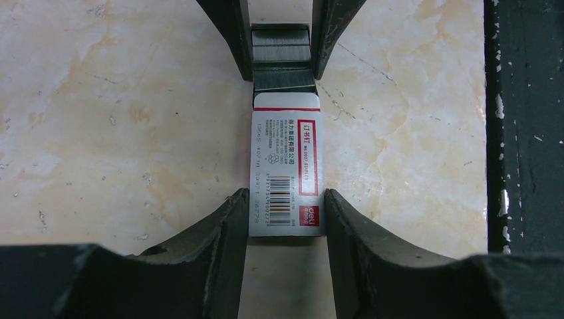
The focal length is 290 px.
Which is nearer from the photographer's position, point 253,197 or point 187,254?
point 187,254

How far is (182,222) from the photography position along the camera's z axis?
148 mm

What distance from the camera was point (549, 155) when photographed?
17.2 centimetres

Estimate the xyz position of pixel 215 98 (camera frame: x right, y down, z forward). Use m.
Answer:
(-0.043, -0.037, 0.175)

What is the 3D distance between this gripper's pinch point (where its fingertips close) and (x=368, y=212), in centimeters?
4.5

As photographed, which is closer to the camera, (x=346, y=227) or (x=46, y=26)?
(x=346, y=227)

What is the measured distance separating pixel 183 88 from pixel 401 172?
0.139 metres

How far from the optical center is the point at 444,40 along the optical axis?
0.662 ft

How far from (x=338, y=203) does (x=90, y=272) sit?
0.099 metres

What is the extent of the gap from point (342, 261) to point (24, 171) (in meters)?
0.171

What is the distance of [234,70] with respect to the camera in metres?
0.183

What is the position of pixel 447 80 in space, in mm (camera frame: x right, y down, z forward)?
(107, -53, 190)

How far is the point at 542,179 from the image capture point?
166mm

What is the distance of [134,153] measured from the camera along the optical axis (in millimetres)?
159

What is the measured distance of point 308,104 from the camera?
0.524 feet

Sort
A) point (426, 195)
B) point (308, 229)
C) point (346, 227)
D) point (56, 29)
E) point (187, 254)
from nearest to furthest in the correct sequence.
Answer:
point (187, 254) → point (346, 227) → point (308, 229) → point (426, 195) → point (56, 29)

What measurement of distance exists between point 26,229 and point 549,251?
27.1cm

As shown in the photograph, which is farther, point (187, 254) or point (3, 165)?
point (3, 165)

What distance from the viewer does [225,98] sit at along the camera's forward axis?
175mm

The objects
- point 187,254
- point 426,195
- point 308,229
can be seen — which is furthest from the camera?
point 426,195

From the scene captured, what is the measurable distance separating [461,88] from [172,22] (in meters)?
0.198

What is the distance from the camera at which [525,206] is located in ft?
0.525

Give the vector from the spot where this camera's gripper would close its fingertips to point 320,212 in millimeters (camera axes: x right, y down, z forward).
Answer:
(17, 6, -9)

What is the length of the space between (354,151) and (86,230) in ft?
0.486

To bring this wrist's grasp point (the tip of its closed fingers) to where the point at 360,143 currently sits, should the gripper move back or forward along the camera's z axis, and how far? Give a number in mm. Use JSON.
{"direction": "forward", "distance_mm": 20}

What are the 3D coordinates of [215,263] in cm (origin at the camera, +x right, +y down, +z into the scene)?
(-1.8, 2.7, 7.3)

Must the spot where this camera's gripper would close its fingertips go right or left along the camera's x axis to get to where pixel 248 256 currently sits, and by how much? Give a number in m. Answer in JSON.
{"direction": "left", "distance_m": 0.019}
